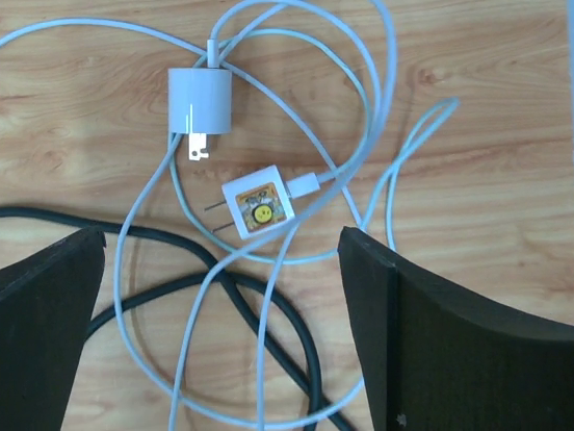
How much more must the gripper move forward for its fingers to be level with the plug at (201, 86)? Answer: That'd be 10.3 cm.
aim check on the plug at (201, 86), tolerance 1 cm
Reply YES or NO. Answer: NO
